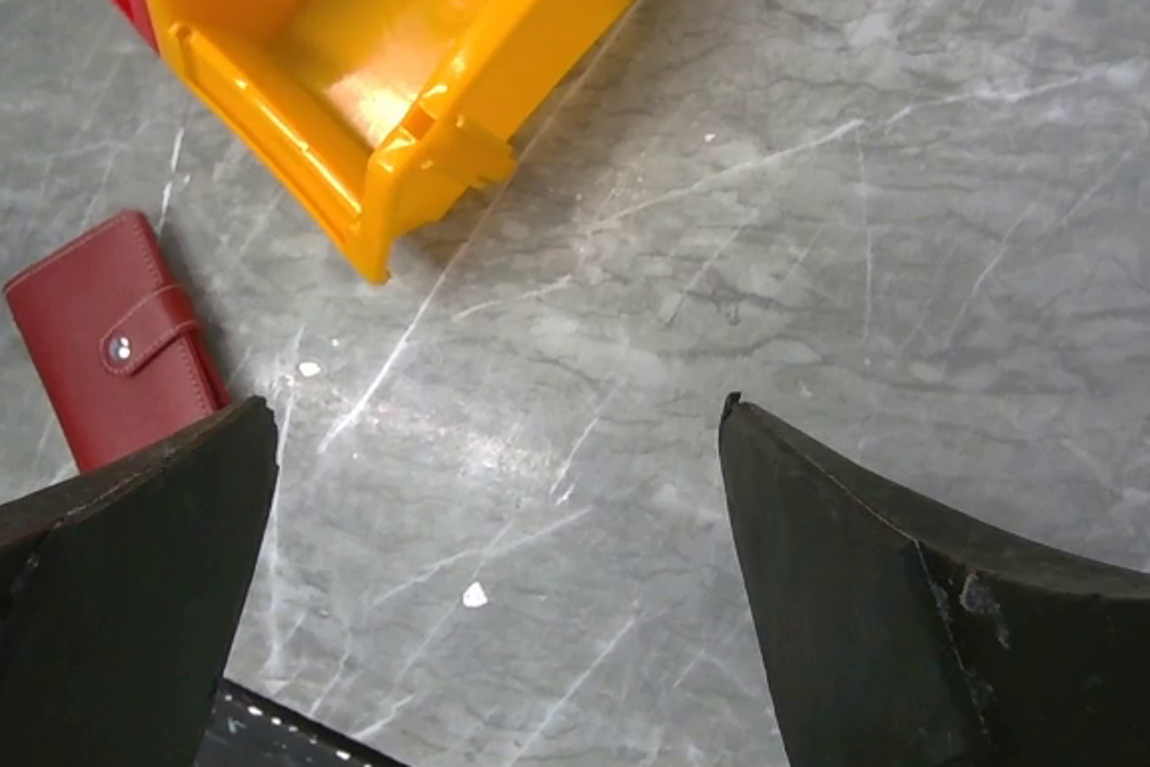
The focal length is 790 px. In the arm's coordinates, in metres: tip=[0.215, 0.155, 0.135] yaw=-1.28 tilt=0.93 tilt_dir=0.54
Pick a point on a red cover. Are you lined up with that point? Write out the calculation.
Red cover: at (108, 326)
Going straight down, the gripper lands at: (633, 379)
Gap right in the image ≈ -0.206 m
Gap up in the image ≈ 0.019 m
Image right, in the arm's axes = (cos(yaw), sin(yaw)) = (cos(-1.28), sin(-1.28)) = (0.287, -0.958)
Image up, in the arm's axes = (-sin(yaw), cos(yaw)) = (0.958, 0.287)
Move = gap right × image right + gap up × image up = -0.206 × (0.287, -0.958) + 0.019 × (0.958, 0.287) = (-0.041, 0.203) m
New position = tip + move = (0.215, 0.155) + (-0.041, 0.203) = (0.174, 0.358) m
Distance to move = √((-0.041)² + 0.203²) = 0.207 m
Lined up (within 0.02 m)? 0.207 ≥ 0.02, so no
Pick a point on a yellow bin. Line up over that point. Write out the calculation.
Yellow bin: at (354, 4)
Going straight down, the gripper lands at: (633, 379)
Gap right in the image ≈ -0.103 m
Gap up in the image ≈ 0.139 m
Image right, in the arm's axes = (cos(yaw), sin(yaw)) = (cos(-1.28), sin(-1.28)) = (0.287, -0.958)
Image up, in the arm's axes = (-sin(yaw), cos(yaw)) = (0.958, 0.287)
Move = gap right × image right + gap up × image up = -0.103 × (0.287, -0.958) + 0.139 × (0.958, 0.287) = (0.104, 0.139) m
New position = tip + move = (0.215, 0.155) + (0.104, 0.139) = (0.319, 0.294) m
Distance to move = √(0.104² + 0.139²) = 0.174 m
Lined up before moving (within 0.02 m)? 0.174 ≥ 0.02, so no
